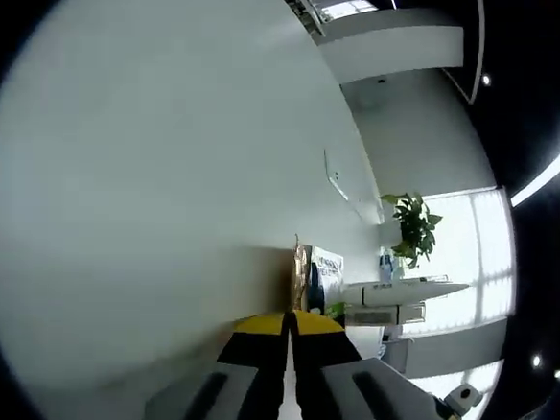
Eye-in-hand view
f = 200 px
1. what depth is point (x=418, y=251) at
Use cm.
87.3
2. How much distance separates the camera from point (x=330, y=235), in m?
0.287
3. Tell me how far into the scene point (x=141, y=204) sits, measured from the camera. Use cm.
7.7
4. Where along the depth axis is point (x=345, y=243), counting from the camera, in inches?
14.1
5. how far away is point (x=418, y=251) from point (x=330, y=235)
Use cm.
89.8
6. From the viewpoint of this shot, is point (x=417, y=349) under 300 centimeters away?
yes
